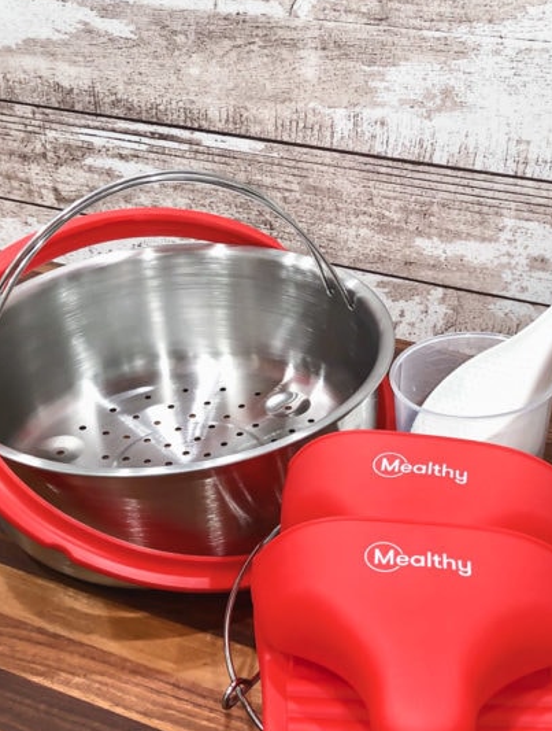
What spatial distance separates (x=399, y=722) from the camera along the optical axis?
0.36 m

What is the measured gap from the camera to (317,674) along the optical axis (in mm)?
426

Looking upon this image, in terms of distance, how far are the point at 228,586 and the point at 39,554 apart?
5.0 inches

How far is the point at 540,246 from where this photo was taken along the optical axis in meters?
0.72

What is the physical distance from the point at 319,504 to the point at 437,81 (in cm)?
39

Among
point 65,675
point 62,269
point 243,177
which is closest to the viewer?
point 65,675

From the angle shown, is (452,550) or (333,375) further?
(333,375)

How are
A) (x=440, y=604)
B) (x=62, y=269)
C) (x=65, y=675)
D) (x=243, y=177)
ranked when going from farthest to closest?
(x=243, y=177) → (x=62, y=269) → (x=65, y=675) → (x=440, y=604)

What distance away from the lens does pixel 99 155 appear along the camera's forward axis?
89 cm

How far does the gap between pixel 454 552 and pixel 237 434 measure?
11.3 inches

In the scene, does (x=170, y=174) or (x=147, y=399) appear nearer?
(x=170, y=174)

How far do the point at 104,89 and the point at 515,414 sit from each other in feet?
1.61

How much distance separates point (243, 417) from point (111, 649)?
0.20 meters

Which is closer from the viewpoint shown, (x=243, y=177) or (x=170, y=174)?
(x=170, y=174)

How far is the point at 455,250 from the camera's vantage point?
76cm

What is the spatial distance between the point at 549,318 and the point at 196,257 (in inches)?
10.1

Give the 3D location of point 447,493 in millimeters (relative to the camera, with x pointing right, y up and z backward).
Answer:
(79, -59, -435)

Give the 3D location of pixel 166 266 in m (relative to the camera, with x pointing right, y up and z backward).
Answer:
(-0.08, 0.07, -0.70)

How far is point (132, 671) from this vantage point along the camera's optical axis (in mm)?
526

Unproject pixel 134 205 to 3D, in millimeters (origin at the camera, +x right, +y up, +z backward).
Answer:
(-130, 147, -898)

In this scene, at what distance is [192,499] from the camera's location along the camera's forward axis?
0.51 meters

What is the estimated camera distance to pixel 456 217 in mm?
743

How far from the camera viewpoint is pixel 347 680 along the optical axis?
16.1 inches
